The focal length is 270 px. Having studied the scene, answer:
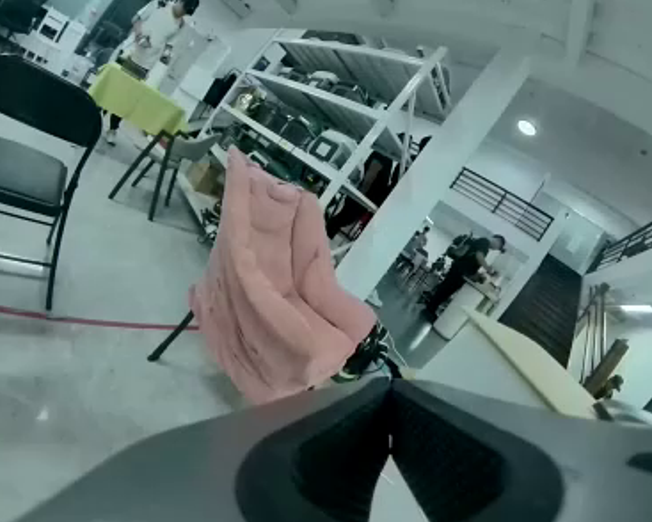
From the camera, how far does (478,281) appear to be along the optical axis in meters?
3.181

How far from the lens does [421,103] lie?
5.686 feet

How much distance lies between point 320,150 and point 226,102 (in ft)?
5.232

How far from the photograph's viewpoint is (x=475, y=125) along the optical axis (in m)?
1.519

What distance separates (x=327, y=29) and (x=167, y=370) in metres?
3.956

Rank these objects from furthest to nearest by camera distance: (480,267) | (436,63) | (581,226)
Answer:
(581,226) → (480,267) → (436,63)

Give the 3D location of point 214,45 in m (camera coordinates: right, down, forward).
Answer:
(-2.371, -4.082, 4.313)

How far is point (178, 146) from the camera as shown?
6.048 ft

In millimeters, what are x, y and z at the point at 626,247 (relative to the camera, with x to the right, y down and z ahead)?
(5936, -199, 3304)

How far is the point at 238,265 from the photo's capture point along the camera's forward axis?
0.789 m

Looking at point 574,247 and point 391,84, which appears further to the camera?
point 574,247

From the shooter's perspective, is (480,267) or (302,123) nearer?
(302,123)

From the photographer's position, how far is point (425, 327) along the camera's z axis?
345.9 centimetres

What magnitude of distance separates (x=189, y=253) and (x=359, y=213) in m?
1.724

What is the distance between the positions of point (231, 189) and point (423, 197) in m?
1.275

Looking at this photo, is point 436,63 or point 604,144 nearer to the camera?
point 436,63

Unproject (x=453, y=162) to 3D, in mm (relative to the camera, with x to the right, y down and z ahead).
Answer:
(851, -680, 1608)

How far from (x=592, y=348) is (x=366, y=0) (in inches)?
220.56

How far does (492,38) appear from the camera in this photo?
148.3 cm

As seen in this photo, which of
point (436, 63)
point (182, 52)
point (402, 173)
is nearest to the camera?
point (436, 63)

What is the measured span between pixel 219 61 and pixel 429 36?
14.754 ft

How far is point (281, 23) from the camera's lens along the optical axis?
11.456 ft

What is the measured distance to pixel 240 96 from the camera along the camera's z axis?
7.842 ft
